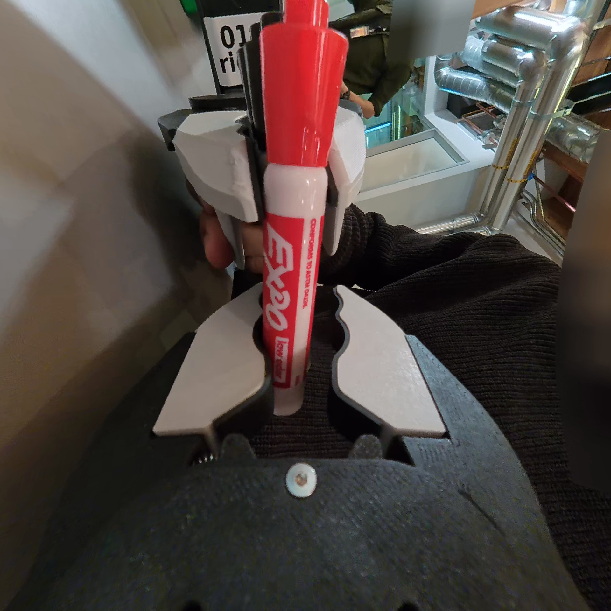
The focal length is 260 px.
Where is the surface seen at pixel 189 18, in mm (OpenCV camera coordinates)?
(-113, -281, 250)

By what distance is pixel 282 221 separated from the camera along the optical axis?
0.215 feet

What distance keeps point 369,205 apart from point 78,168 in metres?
3.319

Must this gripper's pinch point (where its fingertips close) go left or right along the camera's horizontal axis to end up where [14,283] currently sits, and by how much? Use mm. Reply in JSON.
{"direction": "left", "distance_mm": 83}

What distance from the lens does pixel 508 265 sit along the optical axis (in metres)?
0.297

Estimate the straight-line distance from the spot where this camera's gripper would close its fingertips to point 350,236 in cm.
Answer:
24.6

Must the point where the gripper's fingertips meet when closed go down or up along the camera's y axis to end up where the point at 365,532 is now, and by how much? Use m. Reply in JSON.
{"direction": "down", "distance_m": 0.047}

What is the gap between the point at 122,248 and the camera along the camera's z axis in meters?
0.115

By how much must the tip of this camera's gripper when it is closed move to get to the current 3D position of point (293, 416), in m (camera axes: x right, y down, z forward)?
(-0.008, 0.102, 0.070)

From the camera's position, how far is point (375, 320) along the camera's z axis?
10.1 cm

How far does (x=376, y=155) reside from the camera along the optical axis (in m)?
3.588

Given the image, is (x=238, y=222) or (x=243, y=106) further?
(x=243, y=106)

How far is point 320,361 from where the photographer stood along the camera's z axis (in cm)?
25.2

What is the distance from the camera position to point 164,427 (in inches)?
2.50

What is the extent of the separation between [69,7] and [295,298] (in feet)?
0.558

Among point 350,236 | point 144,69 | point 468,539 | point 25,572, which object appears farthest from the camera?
point 350,236

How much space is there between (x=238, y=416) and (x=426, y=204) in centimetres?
356.0

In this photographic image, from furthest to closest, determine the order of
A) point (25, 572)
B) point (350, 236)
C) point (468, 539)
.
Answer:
point (350, 236), point (25, 572), point (468, 539)

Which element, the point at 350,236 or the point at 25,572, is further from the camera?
the point at 350,236

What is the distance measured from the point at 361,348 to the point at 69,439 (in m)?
0.096

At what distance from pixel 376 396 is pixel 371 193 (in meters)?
3.338

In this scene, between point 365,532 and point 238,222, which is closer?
point 365,532

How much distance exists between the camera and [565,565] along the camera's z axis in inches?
6.10

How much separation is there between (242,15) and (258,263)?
0.434ft

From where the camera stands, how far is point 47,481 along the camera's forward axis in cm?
7.2

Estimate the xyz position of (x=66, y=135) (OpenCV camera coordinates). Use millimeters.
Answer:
(-93, -66, 100)

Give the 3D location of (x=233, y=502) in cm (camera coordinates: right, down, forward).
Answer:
(-1.3, 3.6, 4.7)
